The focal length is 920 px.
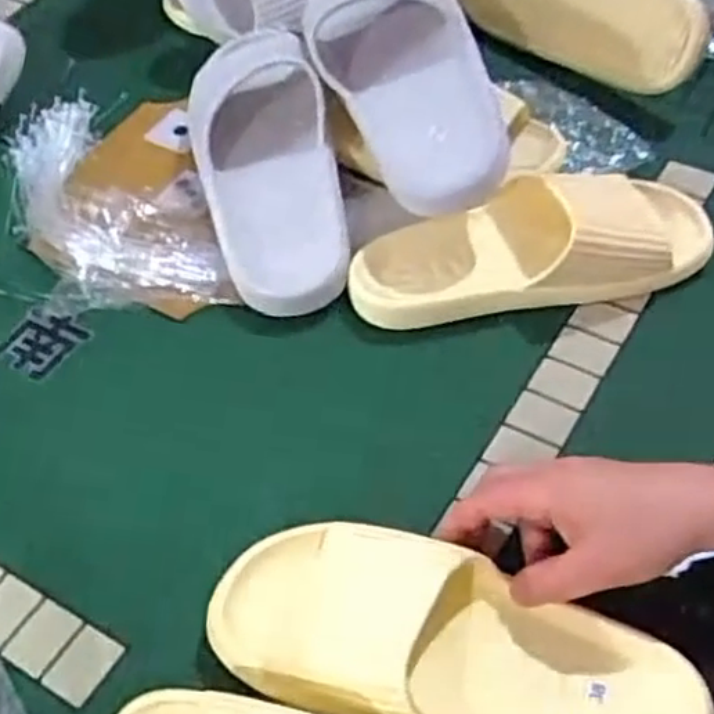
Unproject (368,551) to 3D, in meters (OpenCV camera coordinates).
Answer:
(0.006, 0.103, 0.481)

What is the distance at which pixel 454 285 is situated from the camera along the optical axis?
24.80 inches

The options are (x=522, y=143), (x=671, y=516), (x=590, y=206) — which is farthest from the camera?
(x=522, y=143)

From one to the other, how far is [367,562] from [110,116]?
483mm

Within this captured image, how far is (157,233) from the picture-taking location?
661 mm

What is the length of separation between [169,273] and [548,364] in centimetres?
26.9

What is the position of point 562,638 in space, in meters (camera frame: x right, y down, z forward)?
(0.107, 0.147, 0.471)

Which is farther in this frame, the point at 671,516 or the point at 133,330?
the point at 133,330

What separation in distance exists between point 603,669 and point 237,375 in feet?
1.020

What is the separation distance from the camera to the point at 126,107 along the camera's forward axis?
0.795m

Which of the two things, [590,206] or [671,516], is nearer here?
[671,516]

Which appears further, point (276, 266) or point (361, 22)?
point (361, 22)

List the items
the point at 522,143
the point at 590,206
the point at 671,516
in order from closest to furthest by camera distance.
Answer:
1. the point at 671,516
2. the point at 590,206
3. the point at 522,143

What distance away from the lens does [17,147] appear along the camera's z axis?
2.543 ft

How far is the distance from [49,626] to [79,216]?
30.3 centimetres

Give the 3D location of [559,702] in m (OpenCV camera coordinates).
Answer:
(0.101, 0.173, 0.451)

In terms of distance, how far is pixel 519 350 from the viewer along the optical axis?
621mm

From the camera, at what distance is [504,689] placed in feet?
1.503

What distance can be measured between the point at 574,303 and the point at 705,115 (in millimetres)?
234

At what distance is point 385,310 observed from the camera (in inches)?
24.64

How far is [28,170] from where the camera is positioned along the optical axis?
2.469 ft

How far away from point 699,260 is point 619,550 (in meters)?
0.255

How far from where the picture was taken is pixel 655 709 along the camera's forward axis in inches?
17.31
